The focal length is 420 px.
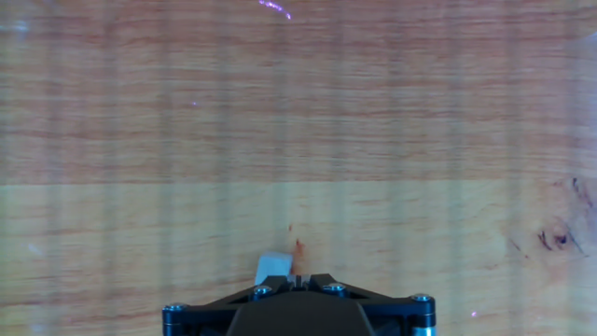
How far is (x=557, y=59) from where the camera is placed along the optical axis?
0.950 feet

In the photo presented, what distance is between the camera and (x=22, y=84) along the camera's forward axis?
0.991ft

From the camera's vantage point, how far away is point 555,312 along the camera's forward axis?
0.287 metres

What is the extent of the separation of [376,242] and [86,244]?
204 millimetres

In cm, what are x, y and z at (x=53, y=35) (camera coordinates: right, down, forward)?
(-17.8, -9.9, 30.2)

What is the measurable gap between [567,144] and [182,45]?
0.903ft

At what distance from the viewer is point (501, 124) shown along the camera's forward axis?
29.0 cm

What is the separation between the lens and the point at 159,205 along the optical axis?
0.298m

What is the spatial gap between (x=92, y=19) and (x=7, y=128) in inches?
3.90

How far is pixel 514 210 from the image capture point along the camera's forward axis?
0.289 meters

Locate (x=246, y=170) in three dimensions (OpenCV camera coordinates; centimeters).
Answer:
(-3.9, -0.2, 29.6)

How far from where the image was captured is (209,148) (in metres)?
0.297

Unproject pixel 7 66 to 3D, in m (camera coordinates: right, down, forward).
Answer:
(-0.212, -0.077, 0.303)

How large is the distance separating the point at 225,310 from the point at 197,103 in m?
0.205

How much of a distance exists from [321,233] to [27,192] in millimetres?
211

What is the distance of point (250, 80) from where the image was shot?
297mm

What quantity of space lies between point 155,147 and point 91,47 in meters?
0.085

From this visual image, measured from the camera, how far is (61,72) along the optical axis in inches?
11.87
